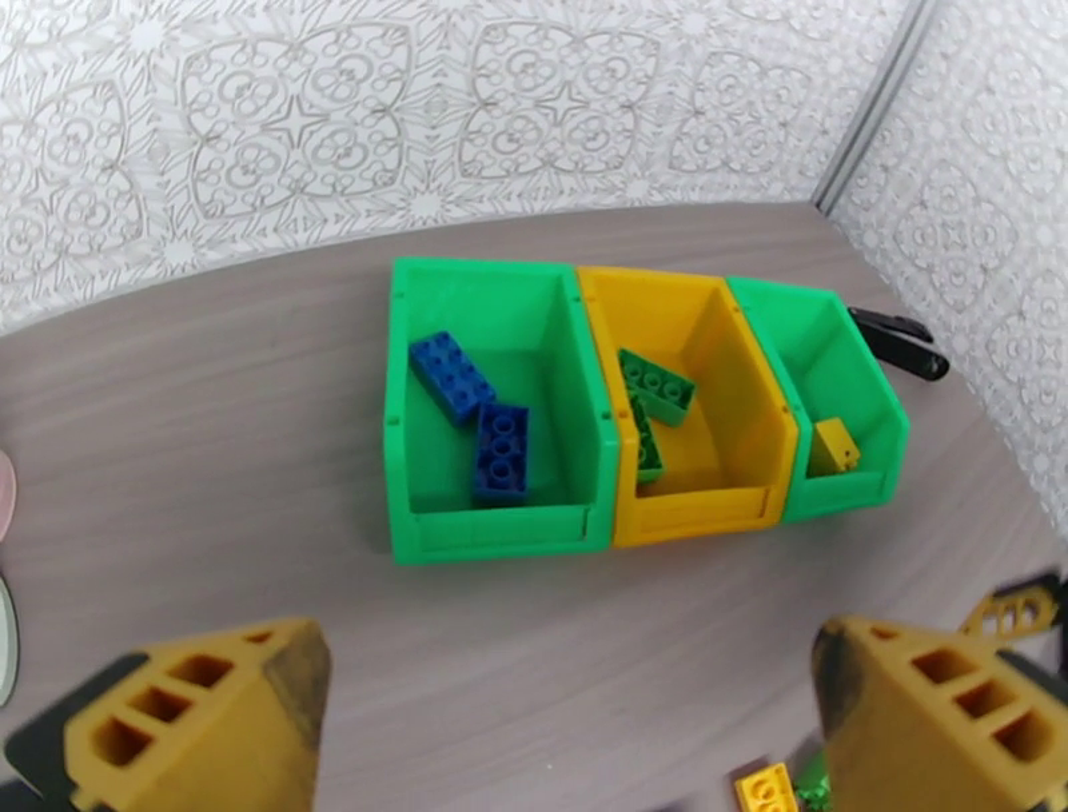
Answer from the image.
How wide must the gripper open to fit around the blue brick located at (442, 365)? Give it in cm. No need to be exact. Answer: My estimate is 3 centimetres.
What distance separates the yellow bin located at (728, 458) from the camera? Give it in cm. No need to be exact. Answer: Depth: 39 centimetres.
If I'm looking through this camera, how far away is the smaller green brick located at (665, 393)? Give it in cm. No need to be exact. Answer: Close to 39 centimetres.
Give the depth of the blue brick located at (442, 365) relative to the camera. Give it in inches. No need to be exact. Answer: Its depth is about 14 inches.
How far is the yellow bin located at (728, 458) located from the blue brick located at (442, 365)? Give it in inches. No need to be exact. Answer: They're about 8 inches apart.
